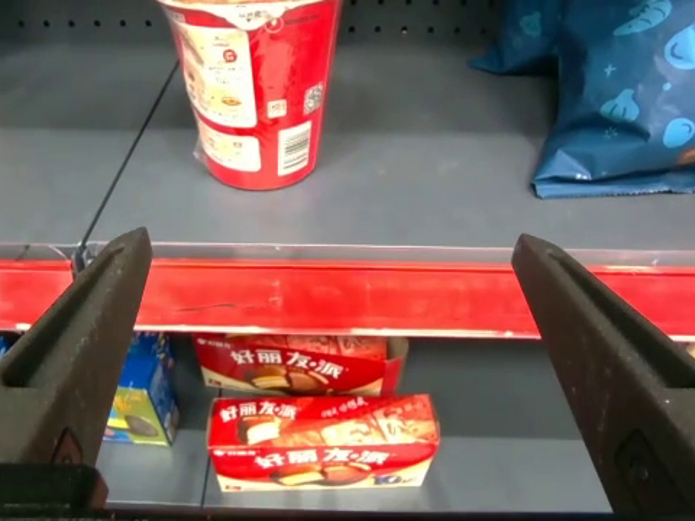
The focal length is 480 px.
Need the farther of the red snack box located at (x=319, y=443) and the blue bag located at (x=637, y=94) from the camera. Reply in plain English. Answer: The red snack box, by depth.
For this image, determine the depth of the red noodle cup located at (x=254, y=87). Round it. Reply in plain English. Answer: Approximately 0.23 m.
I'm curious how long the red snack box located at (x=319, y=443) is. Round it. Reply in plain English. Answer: I'd say 0.23 m.
